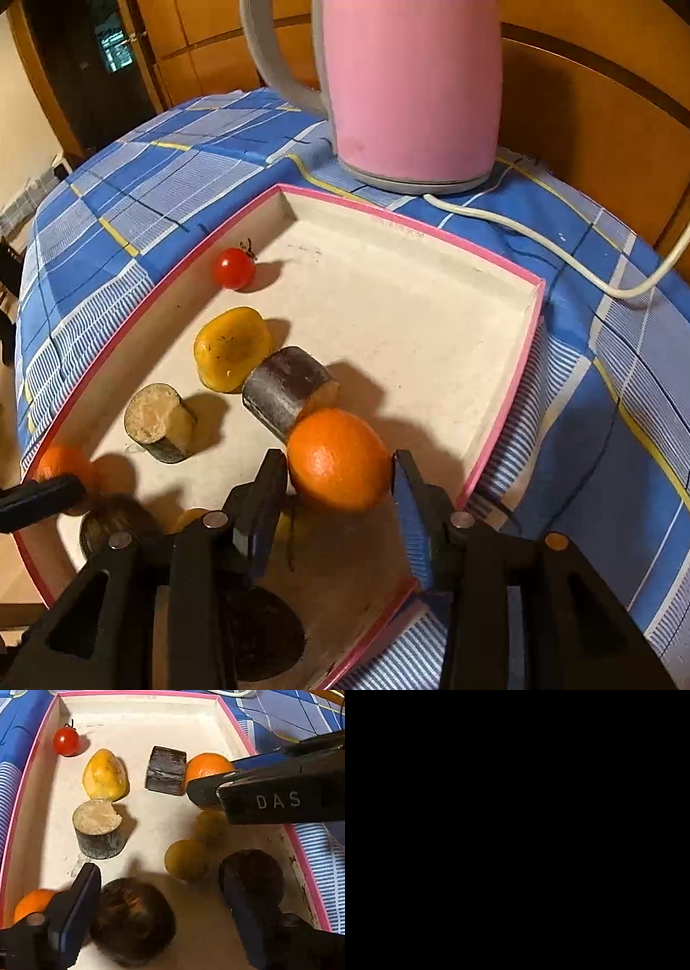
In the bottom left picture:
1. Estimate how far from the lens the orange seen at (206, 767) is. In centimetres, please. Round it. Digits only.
18
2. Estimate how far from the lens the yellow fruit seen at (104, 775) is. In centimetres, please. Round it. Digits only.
18
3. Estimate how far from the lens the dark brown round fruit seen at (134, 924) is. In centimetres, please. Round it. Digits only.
12
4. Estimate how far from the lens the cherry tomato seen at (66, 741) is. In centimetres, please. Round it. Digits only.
20
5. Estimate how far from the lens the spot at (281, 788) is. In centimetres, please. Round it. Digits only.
9
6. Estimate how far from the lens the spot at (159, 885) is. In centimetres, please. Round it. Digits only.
17
